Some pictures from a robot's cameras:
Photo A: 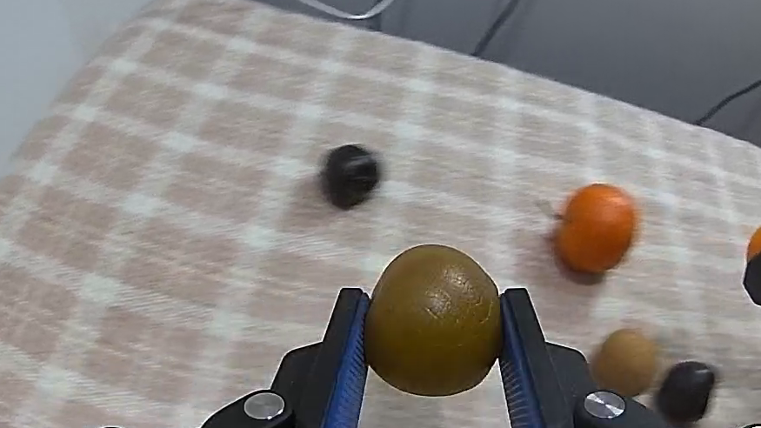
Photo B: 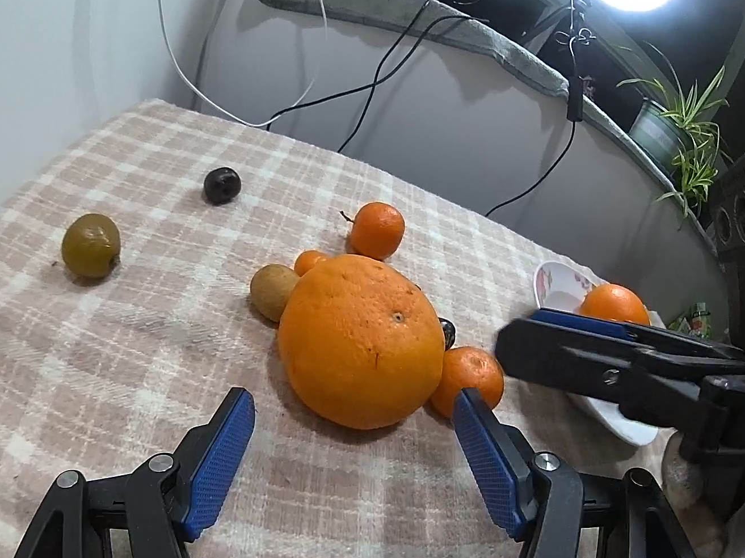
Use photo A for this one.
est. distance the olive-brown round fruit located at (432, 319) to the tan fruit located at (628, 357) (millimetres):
110
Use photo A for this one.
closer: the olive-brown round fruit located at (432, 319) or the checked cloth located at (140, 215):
olive-brown round fruit
